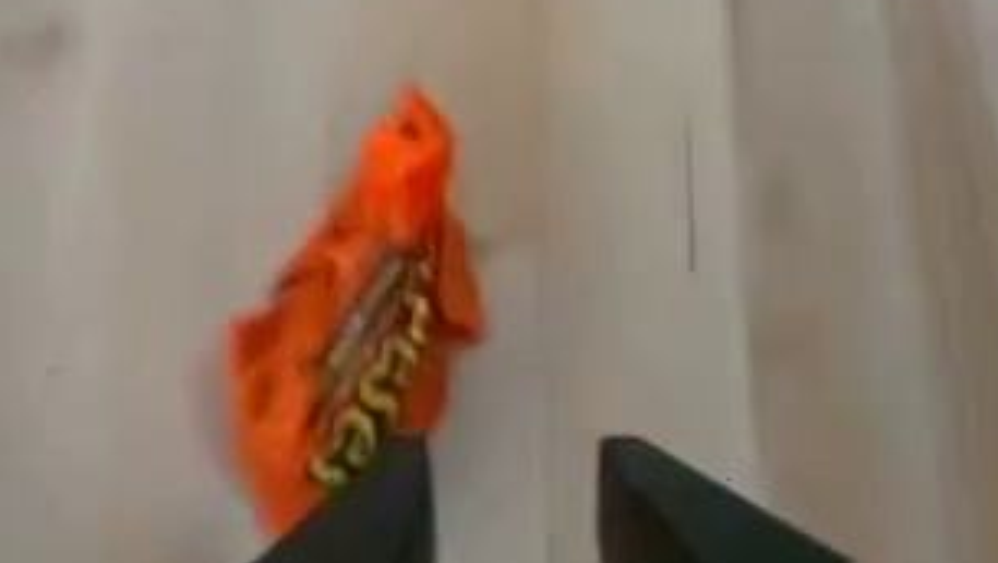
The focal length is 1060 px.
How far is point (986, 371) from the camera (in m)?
0.235
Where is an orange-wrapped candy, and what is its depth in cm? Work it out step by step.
Pixel: (364, 322)
Opposite edges: (284, 268), (446, 385)
Size in the image = sqrt((446 - 284)**2 + (385 - 268)**2) = 200 px
Physical size ~ 3.4 cm
Distance from the camera = focal length * physical size / size in the image = 1060 * 3.4 / 200 = 18.0 cm
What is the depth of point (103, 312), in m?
0.187
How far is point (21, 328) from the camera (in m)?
0.183
